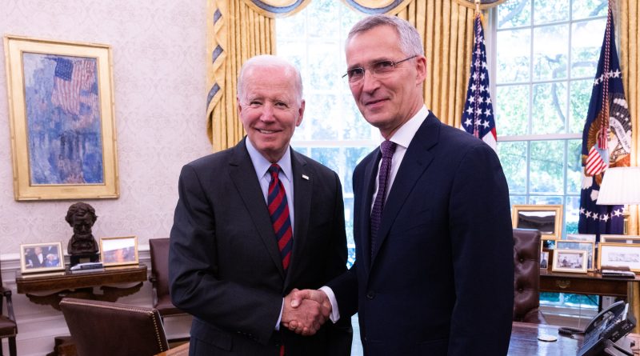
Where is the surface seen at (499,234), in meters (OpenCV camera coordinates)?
(0.49, 0.15, 1.21)

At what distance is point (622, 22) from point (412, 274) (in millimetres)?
4239

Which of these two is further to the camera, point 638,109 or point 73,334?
point 638,109

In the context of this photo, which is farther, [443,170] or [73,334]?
[73,334]

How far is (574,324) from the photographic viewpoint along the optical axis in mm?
4621

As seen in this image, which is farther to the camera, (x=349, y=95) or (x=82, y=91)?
(x=349, y=95)

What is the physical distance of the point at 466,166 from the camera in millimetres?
1218

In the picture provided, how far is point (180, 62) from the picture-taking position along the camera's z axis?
15.9 ft

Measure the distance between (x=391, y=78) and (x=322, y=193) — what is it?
1.72 feet

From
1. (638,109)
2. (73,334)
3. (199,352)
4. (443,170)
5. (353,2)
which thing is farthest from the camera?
(353,2)

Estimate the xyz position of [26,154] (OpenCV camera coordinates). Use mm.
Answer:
(-2775, -227, 4207)

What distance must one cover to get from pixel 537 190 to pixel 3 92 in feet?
18.1

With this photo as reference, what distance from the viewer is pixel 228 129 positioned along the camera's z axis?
484 cm

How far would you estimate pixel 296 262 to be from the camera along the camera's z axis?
1538 millimetres

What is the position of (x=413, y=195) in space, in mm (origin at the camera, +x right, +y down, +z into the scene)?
(273, 52, 1304)

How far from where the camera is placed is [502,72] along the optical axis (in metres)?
5.07

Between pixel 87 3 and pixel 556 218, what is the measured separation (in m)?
5.01

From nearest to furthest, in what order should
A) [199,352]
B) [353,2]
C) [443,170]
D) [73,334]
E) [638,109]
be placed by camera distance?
[443,170]
[199,352]
[73,334]
[638,109]
[353,2]

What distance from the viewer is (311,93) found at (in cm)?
527

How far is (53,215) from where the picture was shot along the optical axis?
4.33 metres

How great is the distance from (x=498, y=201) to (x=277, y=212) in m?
0.74

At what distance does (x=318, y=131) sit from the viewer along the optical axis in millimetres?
5289

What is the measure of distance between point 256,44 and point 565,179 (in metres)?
3.65
